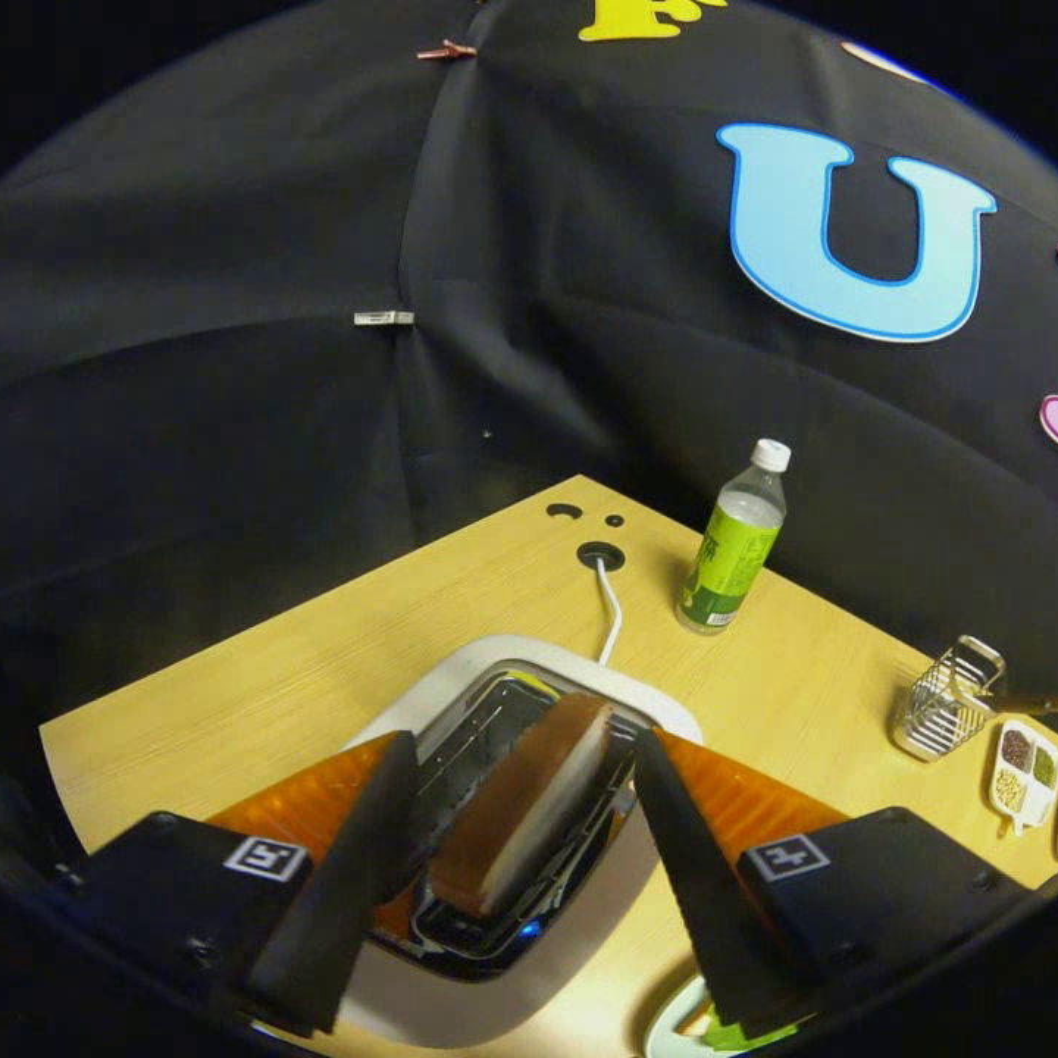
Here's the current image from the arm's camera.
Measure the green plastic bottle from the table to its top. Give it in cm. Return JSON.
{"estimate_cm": 21.2}
